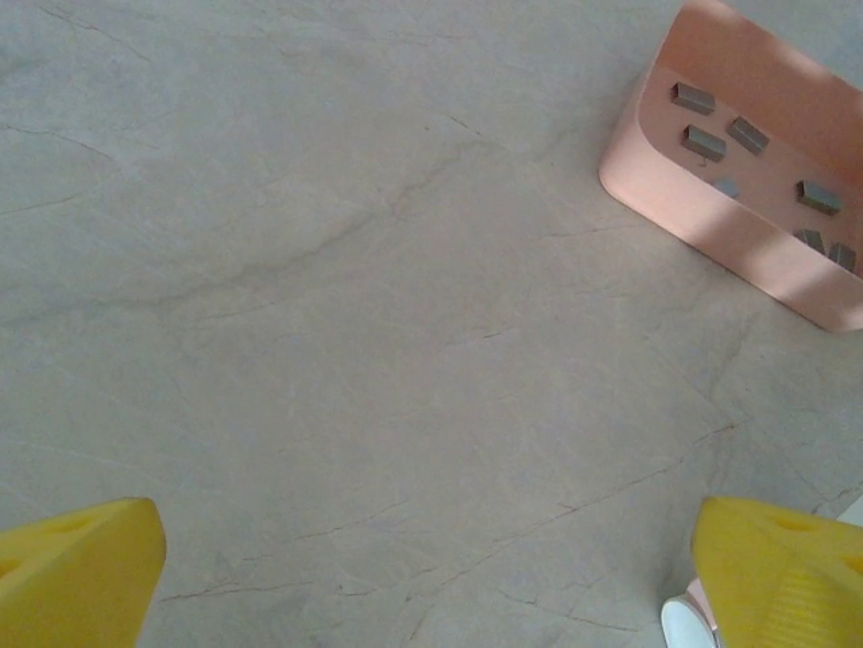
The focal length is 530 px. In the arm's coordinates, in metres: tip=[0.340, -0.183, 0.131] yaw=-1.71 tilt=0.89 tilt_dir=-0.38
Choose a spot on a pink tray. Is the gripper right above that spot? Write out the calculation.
Pink tray: at (759, 80)
Spot straight below the gripper: (340, 539)
Gap right in the picture ≈ 0.229 m
Gap up in the picture ≈ 0.251 m
Picture right, in the arm's axes = (cos(yaw), sin(yaw)) = (cos(-1.71), sin(-1.71)) = (-0.139, -0.990)
Picture up, in the arm's axes = (-sin(yaw), cos(yaw)) = (0.990, -0.139)
Move = gap right × picture right + gap up × picture up = 0.229 × (-0.139, -0.990) + 0.251 × (0.990, -0.139) = (0.217, -0.262) m
Goal = tip + move = (0.340, -0.183) + (0.217, -0.262) = (0.557, -0.445) m
Distance to move = √(0.217² + (-0.262)²) = 0.340 m
Lined up (within 0.02 m)? 0.340 ≥ 0.02, so no
